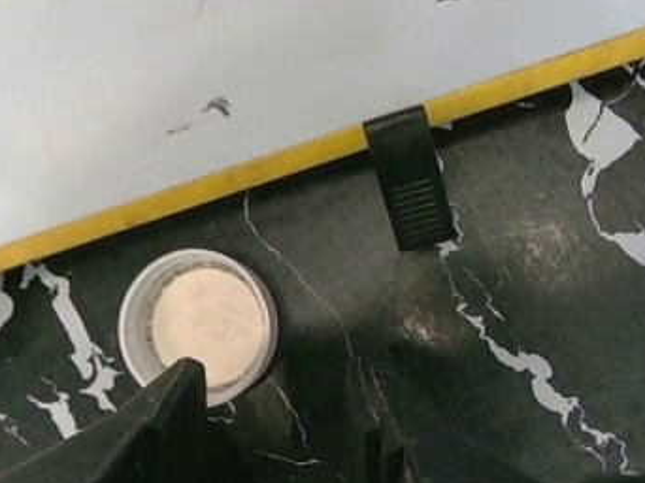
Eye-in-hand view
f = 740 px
Input: What is the distance between the camera and the surface at <304, 42> (millimeters)? Leave out the unit.
Output: 157
Input: At what distance from the camera does the surface at <610, 142> appear (millimeters)? Leave out the unit.
Output: 181
Input: Taking depth into account, what's the distance between the surface at <611, 189> and the surface at <304, 42> (millimeters)? Leave out the unit.
Output: 82
Input: At what distance from the camera does the surface at <413, 446> appear (millimeters)? Leave out the unit.
Output: 93
Input: Need to know how much deeper the surface at <149, 310> is than the surface at <68, 14>. In millimeters, please. Leave out the unit.
Output: 39
